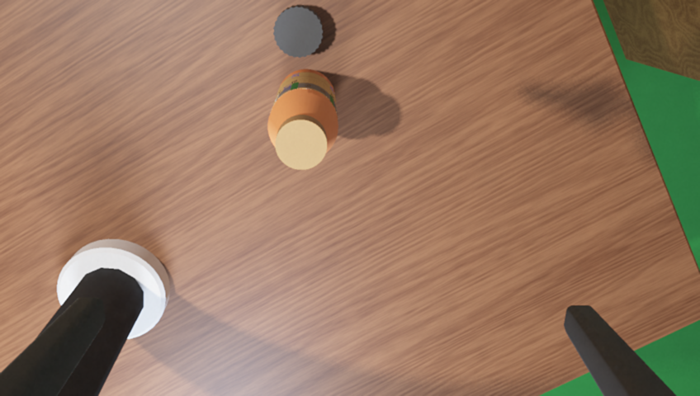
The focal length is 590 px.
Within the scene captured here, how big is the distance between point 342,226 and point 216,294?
0.13m

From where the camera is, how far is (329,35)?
451 mm

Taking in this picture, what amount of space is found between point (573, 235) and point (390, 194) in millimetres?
168

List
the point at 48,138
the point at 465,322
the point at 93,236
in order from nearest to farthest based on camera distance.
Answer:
the point at 48,138 < the point at 93,236 < the point at 465,322

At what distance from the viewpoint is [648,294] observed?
1.798ft

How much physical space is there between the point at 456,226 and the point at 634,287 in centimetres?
18.2

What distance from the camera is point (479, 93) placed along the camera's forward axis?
0.47 meters

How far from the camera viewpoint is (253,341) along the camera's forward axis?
54.7cm

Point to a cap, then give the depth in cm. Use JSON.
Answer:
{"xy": [298, 31], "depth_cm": 42.3}

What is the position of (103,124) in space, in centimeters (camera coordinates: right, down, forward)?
(-19.5, -5.9, 46.7)

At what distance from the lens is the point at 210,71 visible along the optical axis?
0.46m

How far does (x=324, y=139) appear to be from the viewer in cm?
34.1

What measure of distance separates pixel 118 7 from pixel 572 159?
1.244ft

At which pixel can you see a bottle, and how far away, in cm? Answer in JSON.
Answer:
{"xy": [304, 119], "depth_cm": 33.8}

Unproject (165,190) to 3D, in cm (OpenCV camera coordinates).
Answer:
(-15.3, -0.7, 48.9)

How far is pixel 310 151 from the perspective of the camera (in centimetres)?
34.3

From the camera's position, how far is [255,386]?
1.854 feet

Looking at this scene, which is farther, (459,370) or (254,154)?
(459,370)

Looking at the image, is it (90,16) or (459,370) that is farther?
(459,370)
